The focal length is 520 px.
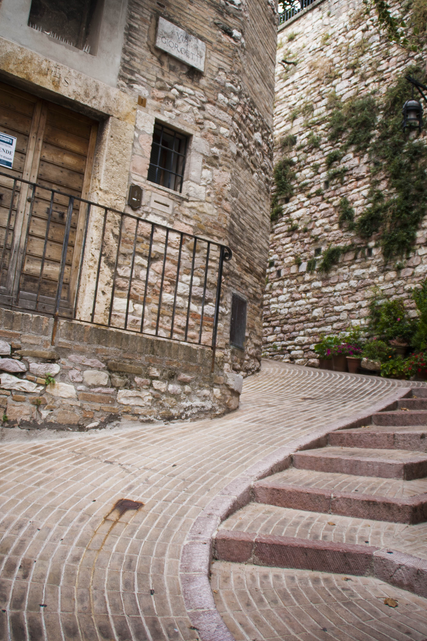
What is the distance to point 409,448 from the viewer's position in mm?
5053

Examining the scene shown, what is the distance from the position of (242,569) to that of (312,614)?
55cm

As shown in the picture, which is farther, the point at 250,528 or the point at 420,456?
the point at 420,456

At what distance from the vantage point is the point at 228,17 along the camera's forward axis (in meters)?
7.96

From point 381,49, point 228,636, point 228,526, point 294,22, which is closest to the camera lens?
point 228,636

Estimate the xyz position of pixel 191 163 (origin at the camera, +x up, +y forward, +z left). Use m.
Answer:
(2.16, 7.19, 0.31)

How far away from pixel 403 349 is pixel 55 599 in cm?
879

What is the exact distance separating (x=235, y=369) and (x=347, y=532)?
4862mm

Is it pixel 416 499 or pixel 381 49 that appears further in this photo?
pixel 381 49

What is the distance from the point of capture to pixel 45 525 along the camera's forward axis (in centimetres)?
296

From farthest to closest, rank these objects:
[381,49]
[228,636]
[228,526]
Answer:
[381,49]
[228,526]
[228,636]

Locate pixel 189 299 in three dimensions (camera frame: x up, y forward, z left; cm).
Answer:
(21, 536, 24)

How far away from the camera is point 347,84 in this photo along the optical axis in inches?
514

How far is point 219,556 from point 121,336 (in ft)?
8.10

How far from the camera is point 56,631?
2150 mm

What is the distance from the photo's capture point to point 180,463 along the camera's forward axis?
13.7ft

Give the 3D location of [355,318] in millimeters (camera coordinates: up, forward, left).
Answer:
(50, 11382, -3102)

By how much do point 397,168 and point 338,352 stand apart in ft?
13.7

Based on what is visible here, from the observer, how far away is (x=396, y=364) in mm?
9603

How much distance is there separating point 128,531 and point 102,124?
5.20 meters

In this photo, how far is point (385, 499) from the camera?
3550 millimetres

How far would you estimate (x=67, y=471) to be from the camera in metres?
3.76

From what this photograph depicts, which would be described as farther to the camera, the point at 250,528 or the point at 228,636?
the point at 250,528
